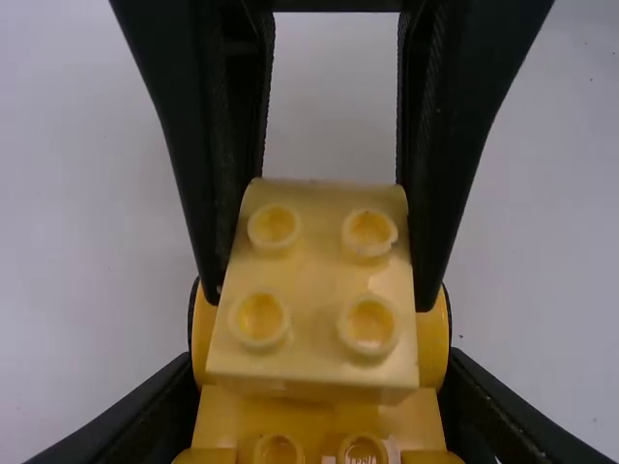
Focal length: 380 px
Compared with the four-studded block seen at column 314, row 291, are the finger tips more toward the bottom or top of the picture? bottom
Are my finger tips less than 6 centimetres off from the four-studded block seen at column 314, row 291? yes
